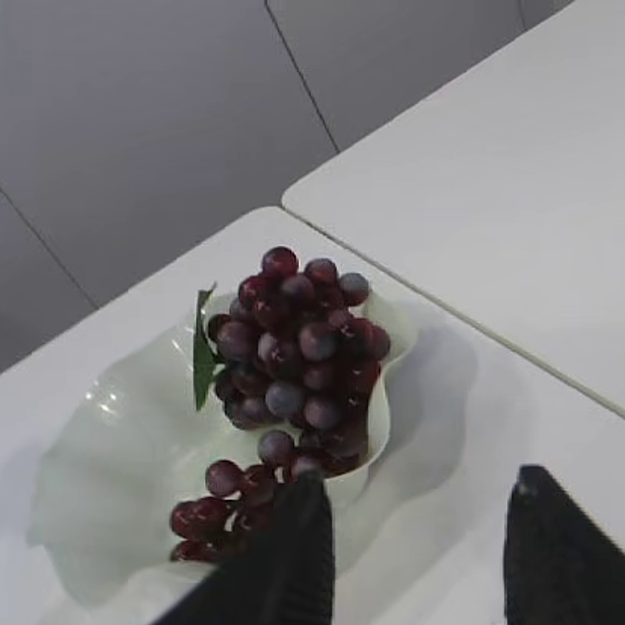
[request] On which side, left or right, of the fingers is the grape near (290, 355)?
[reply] Left
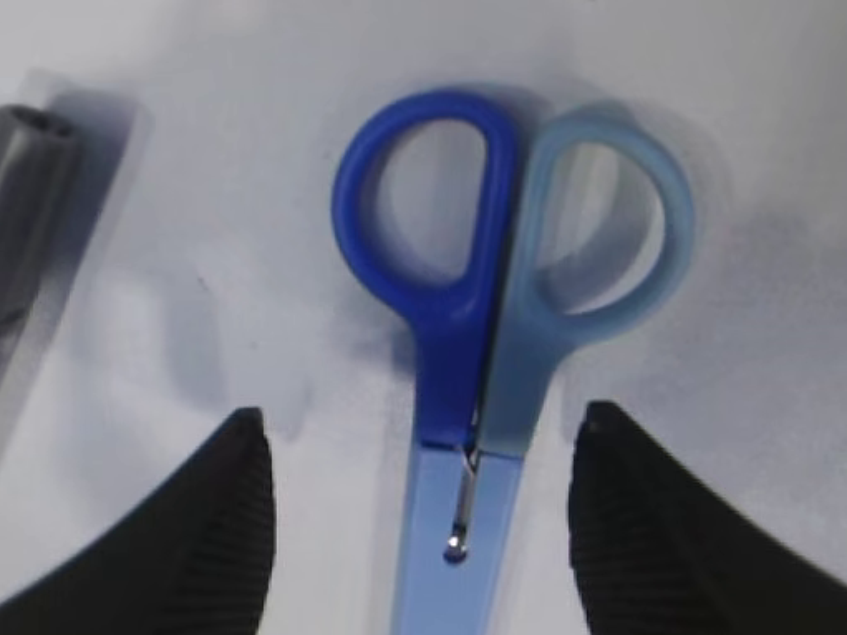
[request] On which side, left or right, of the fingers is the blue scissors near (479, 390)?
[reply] Right
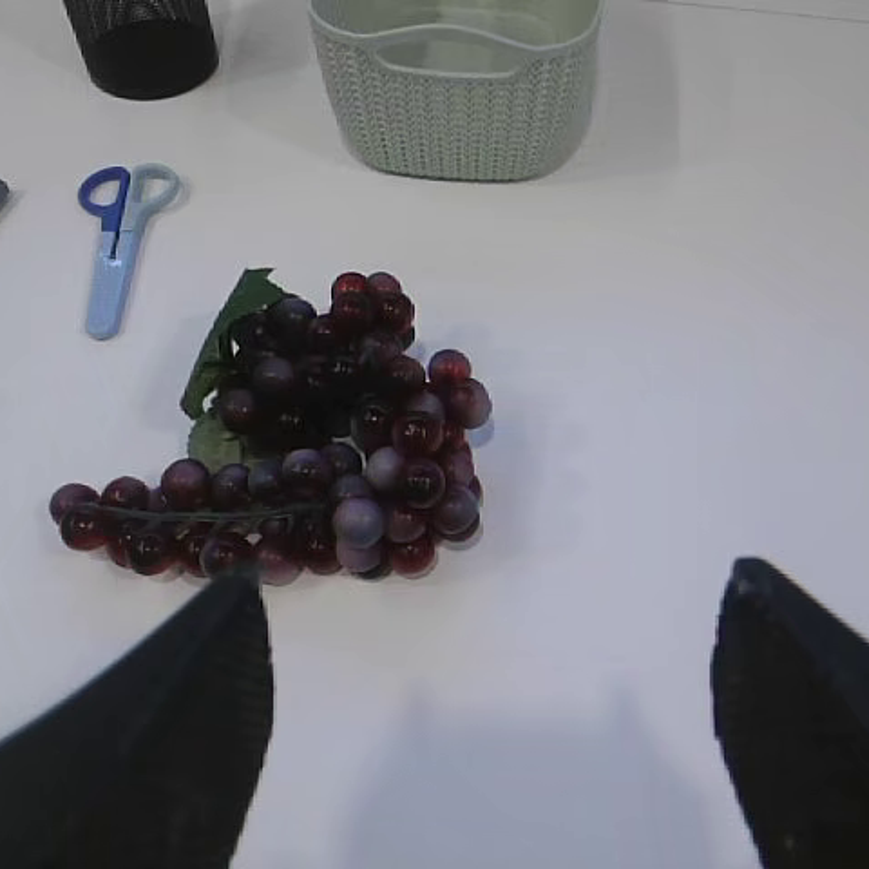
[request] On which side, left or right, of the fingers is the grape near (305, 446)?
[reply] Left
